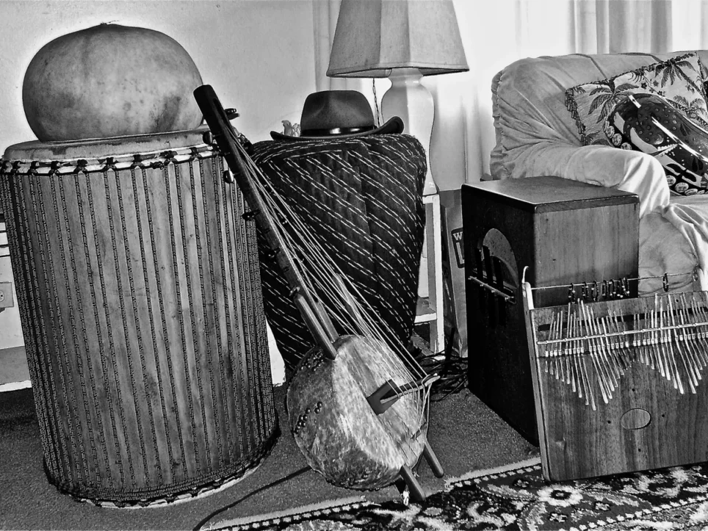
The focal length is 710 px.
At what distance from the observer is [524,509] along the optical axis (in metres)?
1.28

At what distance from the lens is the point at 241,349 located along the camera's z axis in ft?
4.74

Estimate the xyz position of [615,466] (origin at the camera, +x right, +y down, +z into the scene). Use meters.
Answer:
(0.50, 0.39, 1.36)

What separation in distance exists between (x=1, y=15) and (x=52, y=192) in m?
1.15

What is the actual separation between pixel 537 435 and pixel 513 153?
944 millimetres

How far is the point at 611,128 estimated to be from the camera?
6.17 ft

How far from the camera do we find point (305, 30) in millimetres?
2379

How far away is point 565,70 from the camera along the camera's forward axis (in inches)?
84.6

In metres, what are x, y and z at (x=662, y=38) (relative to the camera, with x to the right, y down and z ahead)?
(1.23, -0.90, 2.80)

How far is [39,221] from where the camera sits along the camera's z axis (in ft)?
4.19

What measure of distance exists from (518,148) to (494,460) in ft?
3.30

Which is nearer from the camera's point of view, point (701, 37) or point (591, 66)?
point (591, 66)

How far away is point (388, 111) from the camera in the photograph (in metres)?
2.05

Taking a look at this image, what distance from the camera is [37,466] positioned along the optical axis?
5.18 ft

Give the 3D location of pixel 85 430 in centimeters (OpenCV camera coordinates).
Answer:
(-51, 32, 136)

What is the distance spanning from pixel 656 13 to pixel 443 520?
7.73ft

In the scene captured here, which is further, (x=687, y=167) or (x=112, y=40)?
(x=687, y=167)

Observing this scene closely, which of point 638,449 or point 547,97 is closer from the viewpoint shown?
point 638,449

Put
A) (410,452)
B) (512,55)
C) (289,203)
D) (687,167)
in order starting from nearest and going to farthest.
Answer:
(410,452) < (289,203) < (687,167) < (512,55)

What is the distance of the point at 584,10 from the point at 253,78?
131cm

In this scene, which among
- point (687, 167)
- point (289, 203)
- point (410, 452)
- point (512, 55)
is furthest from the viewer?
point (512, 55)

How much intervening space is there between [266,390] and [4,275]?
3.78 feet

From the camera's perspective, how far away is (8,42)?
210 cm
